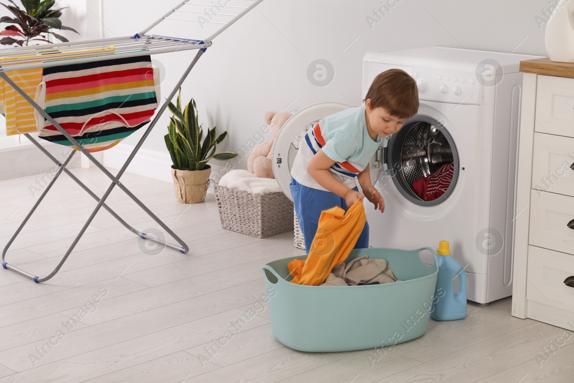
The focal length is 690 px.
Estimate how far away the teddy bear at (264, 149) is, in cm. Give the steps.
Edge pixels: (276, 112), (258, 176)
True span ≈ 30.5 cm
Apparent span = √((276 - 258)² + (176 - 112)²) = 66 px
Distance = focal length × true span / apparent span = 690 × 30.5 / 66 = 318.9 cm
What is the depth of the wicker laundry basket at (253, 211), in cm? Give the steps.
Edge pixels: (218, 209), (293, 218)
True span ≈ 33.8 cm
Apparent span = √((293 - 218)² + (218 - 209)²) = 76 px
Distance = focal length × true span / apparent span = 690 × 33.8 / 76 = 306.9 cm
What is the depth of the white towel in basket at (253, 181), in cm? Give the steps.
Edge pixels: (222, 177), (281, 190)
True span ≈ 27.1 cm
Apparent span = √((281 - 222)² + (190 - 177)²) = 60 px
Distance = focal length × true span / apparent span = 690 × 27.1 / 60 = 311.6 cm
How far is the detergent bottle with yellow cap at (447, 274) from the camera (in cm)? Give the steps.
Edge pixels: (447, 241), (439, 320)
True span ≈ 25.8 cm
Apparent span = √((447 - 439)² + (320 - 241)²) = 79 px
Distance = focal length × true span / apparent span = 690 × 25.8 / 79 = 225.3 cm
